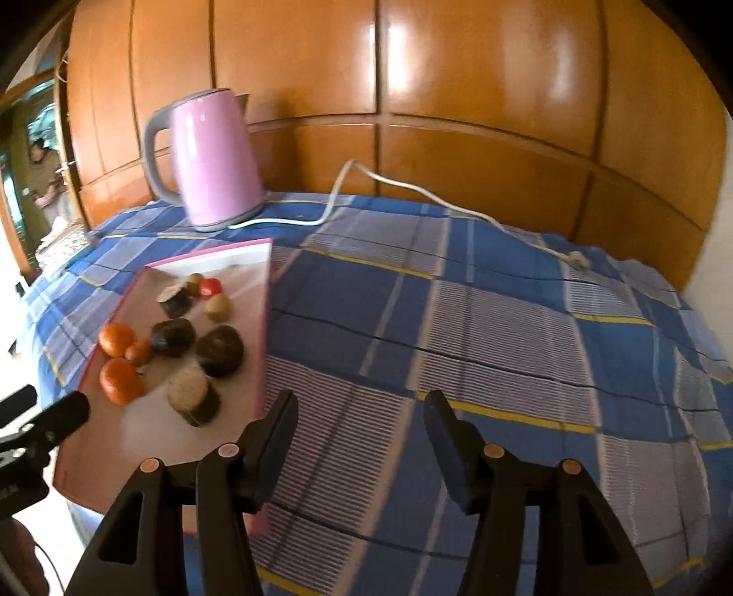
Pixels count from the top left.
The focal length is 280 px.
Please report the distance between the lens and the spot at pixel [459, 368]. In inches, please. Close to 8.4 inches.
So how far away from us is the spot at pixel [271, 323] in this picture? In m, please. Roughly 0.247 metres from the viewpoint.
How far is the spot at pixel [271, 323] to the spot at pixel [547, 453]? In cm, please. Around 25.0 centimetres, point to point.
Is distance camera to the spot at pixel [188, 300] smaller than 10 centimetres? No
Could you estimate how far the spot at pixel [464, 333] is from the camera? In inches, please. 9.5 inches.
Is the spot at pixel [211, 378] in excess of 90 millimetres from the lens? Yes
